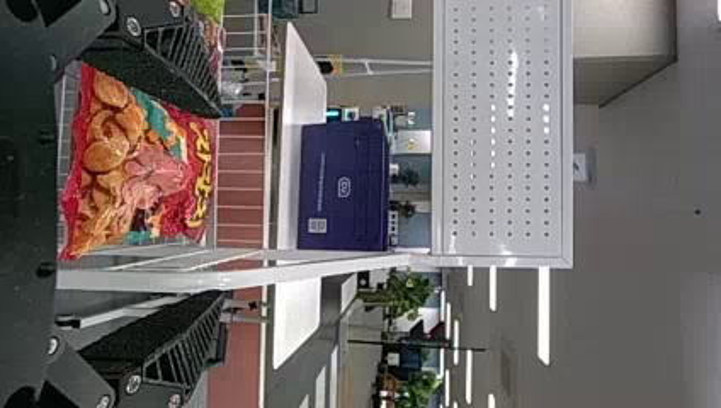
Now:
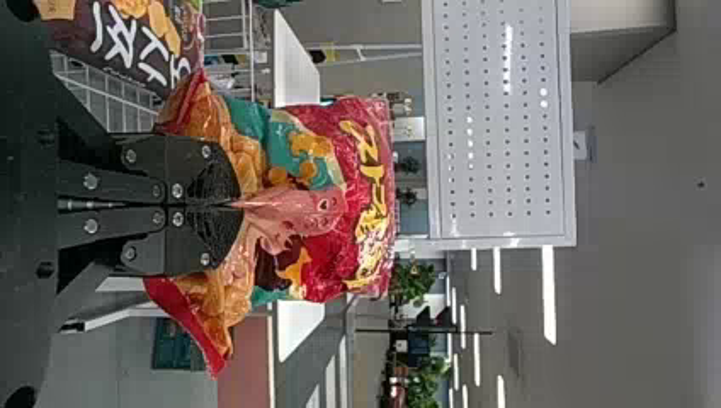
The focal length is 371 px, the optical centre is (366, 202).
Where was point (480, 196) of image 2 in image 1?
[481, 214]
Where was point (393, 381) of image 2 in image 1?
[383, 395]
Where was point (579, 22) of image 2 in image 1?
[582, 49]
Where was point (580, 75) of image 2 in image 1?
[582, 98]
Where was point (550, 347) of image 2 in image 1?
[543, 367]
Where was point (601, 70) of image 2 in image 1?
[602, 94]
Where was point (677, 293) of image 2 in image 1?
[671, 319]
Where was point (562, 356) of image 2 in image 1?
[555, 378]
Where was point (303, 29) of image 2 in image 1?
[313, 42]
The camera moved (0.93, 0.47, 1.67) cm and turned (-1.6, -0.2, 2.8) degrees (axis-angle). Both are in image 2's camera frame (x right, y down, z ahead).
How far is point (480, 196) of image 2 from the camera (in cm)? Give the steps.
In image 1: (481, 214)
Lens distortion: small
Without the rotation = (481, 214) rotated by (1.6, 0.2, -2.8) degrees = (483, 198)
Parallax in x = 483 - 480 = 3 px, too small to triangulate
Depth ≈ 50.0 cm
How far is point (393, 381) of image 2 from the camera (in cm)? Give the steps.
In image 1: (383, 395)
Lens distortion: small
Without the rotation = (383, 395) rotated by (1.6, 0.2, -2.8) degrees = (393, 381)
Parallax in x = 393 - 393 = 0 px, too small to triangulate
Depth ≈ 780.6 cm
